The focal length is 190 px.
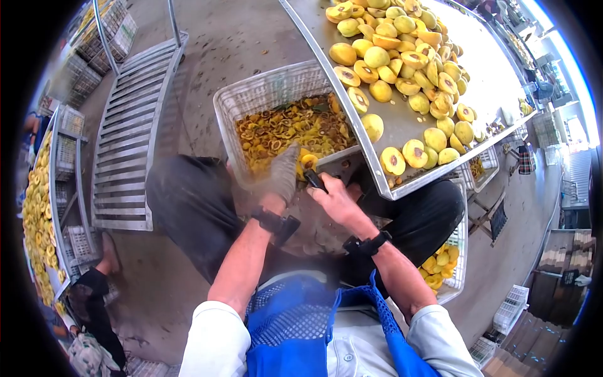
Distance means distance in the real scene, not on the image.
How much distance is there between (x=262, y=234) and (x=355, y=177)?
566 millimetres

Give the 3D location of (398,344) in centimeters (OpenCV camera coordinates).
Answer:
(11.0, 18.9, 16.7)

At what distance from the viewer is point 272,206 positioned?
373 millimetres

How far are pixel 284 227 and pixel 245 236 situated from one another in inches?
3.51

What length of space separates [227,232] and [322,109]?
68.6 cm

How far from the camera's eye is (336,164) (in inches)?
32.18

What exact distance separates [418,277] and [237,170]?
0.523 metres

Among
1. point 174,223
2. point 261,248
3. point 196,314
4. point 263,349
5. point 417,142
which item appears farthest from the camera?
point 417,142

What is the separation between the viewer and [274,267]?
40.7 centimetres

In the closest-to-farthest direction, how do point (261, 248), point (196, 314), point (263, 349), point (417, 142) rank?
point (263, 349) → point (196, 314) → point (261, 248) → point (417, 142)

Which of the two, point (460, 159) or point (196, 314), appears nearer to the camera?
point (196, 314)

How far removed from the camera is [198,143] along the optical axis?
2.508 ft

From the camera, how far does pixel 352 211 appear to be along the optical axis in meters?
0.368

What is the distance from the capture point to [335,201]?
1.236 feet

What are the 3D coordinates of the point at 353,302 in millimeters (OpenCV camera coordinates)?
(88, 222, 342)

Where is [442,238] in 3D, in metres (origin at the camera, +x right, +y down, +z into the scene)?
(0.316, 0.107, 0.375)

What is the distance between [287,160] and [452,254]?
2.542ft

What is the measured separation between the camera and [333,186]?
390 mm

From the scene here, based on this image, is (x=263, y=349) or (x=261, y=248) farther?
(x=261, y=248)

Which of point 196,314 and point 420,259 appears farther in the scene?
point 420,259

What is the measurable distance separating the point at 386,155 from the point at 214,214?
1.226 feet

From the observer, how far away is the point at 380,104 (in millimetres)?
441

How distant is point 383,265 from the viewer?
1.147 feet
